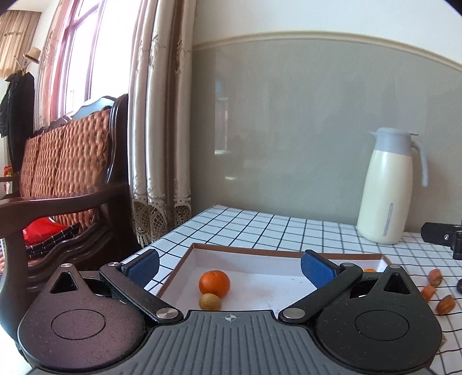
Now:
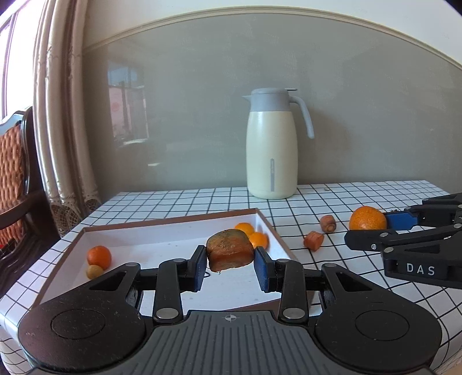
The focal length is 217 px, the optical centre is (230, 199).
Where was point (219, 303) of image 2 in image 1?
hidden
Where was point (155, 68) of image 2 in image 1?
[275, 83]
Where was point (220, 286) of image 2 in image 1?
hidden
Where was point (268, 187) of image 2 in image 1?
[381, 231]
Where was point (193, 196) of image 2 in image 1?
[302, 226]
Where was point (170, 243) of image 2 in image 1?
[293, 278]
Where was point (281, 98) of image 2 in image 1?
[406, 141]
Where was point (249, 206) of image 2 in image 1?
[362, 248]
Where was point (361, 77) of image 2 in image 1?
out of view
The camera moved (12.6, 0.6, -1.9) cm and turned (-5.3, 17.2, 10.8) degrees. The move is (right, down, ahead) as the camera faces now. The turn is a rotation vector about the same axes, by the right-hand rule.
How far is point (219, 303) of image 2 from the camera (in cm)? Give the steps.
Same point in image 1: hidden, so can't triangulate
Depth by eye ≈ 23.9 cm
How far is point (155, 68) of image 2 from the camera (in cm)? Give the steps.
Same point in image 1: (275, 83)
Lens distortion: too large to triangulate
Depth by eye ≈ 54.5 cm
